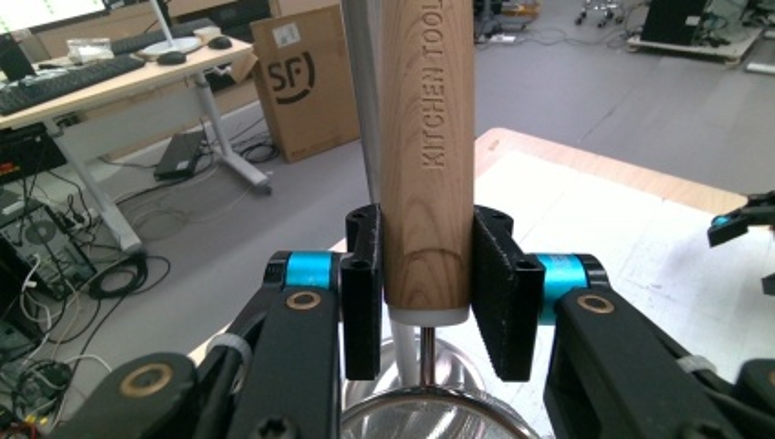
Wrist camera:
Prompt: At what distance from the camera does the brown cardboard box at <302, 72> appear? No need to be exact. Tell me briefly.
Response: It's roughly 1789 mm from the lens.

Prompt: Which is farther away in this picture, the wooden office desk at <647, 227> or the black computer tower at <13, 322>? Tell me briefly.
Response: Looks like the black computer tower.

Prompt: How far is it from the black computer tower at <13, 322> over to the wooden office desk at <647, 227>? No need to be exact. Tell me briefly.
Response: Around 1756 mm, point to point.

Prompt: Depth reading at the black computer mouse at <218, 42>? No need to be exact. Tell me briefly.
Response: That's 1448 mm.

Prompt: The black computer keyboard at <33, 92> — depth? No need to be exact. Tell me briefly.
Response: Roughly 1244 mm.

